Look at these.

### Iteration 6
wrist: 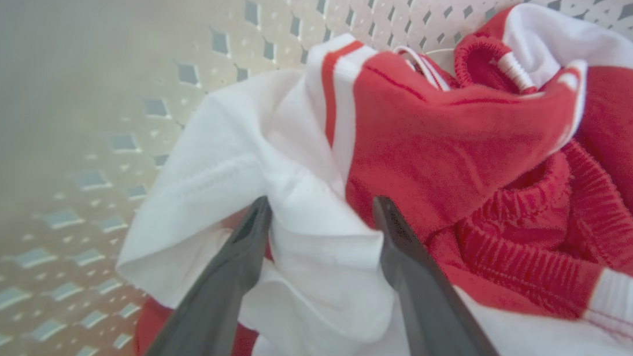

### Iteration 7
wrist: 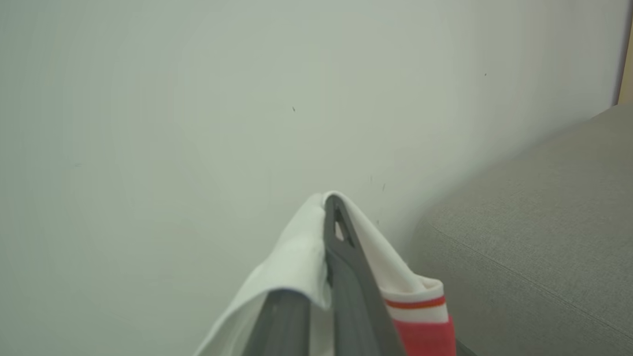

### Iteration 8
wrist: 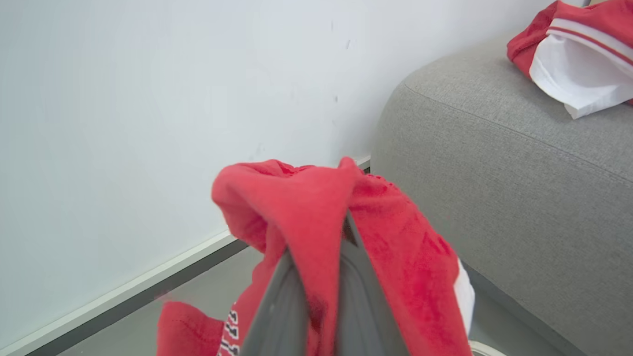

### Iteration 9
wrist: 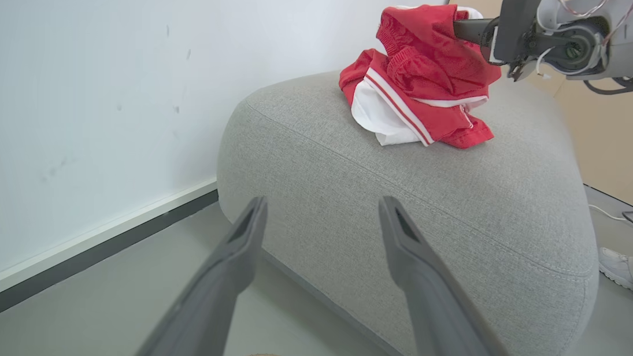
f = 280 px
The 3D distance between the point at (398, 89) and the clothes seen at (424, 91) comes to 33 millimeters.
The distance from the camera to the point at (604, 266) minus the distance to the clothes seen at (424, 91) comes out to 412 millimeters.
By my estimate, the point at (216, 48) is 509 millimeters from the camera.
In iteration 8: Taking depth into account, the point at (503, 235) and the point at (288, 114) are 383 millimeters apart.
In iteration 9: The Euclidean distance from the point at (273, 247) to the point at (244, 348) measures 170 millimeters.
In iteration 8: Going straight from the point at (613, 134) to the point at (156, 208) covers 603 millimeters.
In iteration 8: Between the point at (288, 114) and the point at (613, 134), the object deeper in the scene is the point at (288, 114).
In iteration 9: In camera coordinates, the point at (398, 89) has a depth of 361 millimeters.
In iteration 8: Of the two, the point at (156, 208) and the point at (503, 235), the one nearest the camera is the point at (503, 235).
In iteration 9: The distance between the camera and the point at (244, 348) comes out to 430 millimeters.
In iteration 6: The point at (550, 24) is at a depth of 139 millimeters.
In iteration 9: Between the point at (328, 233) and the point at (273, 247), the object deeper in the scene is the point at (273, 247).
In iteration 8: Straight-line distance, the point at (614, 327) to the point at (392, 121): 377 millimeters.
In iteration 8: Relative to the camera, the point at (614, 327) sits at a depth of 273 millimeters.
